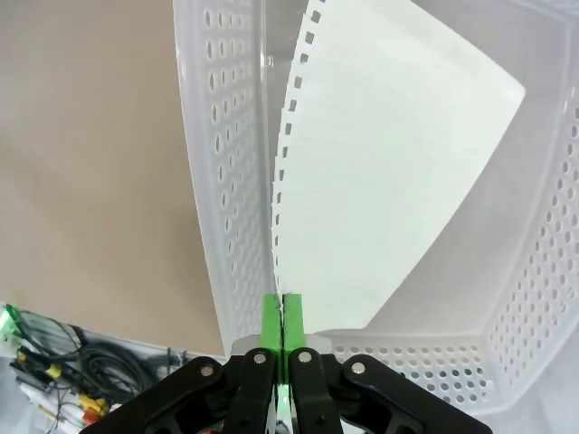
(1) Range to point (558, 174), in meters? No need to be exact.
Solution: 0.16 metres
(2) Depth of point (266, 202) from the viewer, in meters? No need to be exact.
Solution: 0.20 metres
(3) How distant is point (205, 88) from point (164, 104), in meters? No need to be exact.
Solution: 0.08 metres
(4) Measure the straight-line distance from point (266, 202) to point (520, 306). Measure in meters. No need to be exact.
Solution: 0.20 metres
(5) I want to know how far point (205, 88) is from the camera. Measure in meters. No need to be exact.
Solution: 0.10 metres
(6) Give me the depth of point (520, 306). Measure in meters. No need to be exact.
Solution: 0.20 metres
